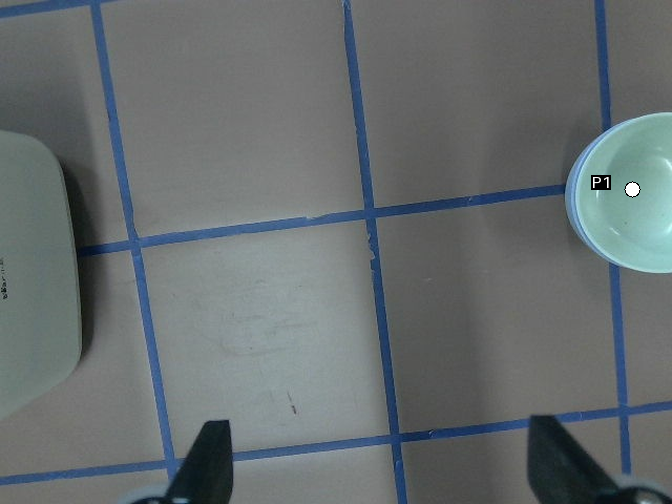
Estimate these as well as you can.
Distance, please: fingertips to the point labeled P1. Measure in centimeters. 44.3 cm.
